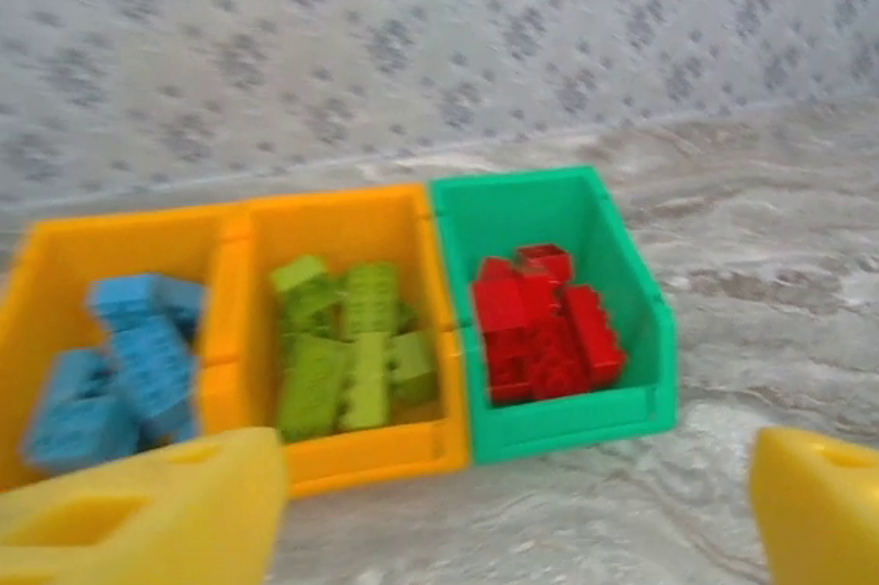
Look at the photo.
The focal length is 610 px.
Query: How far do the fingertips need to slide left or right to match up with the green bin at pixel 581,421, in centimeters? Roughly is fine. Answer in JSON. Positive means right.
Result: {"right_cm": 4}
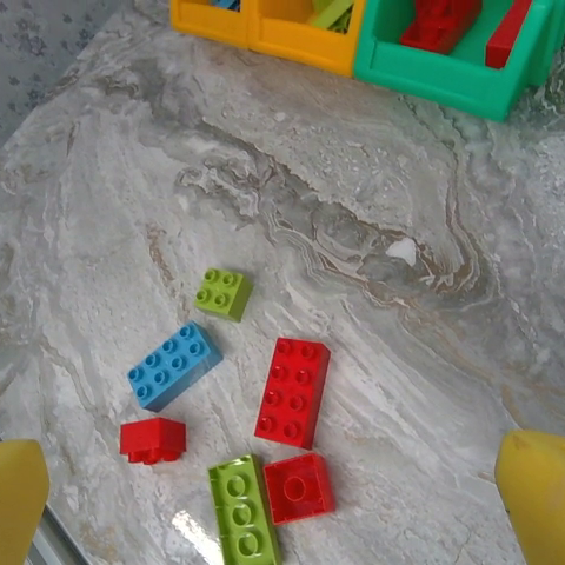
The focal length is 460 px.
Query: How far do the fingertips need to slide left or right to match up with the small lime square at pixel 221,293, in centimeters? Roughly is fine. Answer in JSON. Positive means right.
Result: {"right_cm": -3}
